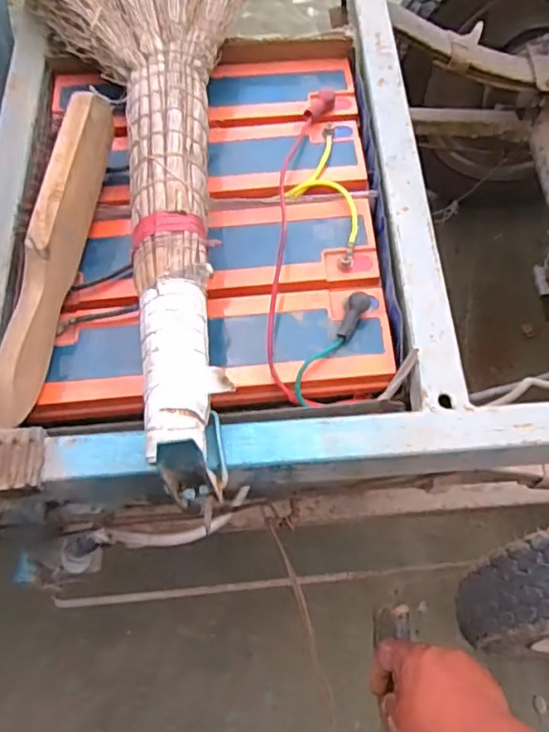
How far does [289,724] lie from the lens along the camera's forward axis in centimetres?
70.3

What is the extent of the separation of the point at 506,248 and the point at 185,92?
0.714m

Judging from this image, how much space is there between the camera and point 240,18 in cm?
135.0

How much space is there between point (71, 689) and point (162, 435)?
1.830ft

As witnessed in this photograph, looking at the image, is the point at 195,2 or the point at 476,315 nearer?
the point at 195,2

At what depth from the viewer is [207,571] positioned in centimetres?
76.2

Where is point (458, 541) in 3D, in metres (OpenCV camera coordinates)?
(0.245, 0.234, 0.799)

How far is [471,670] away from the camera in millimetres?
442

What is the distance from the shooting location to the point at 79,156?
468 mm

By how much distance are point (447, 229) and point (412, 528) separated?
54.3 cm

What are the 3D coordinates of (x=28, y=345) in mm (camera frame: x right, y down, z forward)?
(-158, -11, 416)

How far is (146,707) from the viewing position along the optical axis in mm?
720

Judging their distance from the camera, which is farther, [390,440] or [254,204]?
[254,204]

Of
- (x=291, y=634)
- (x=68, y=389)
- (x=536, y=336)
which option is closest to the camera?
(x=68, y=389)

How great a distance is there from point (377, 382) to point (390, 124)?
0.222m

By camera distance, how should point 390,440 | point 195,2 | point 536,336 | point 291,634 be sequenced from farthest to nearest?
point 536,336
point 291,634
point 195,2
point 390,440

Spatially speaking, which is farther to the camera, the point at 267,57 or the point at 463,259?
the point at 463,259

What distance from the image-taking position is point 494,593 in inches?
19.88

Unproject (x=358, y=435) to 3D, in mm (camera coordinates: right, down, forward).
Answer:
(52, 44, 382)

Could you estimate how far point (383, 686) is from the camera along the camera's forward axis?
50.1cm

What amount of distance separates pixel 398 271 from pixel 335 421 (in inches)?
5.08

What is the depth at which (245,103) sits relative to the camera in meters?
0.555

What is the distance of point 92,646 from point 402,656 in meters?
0.450
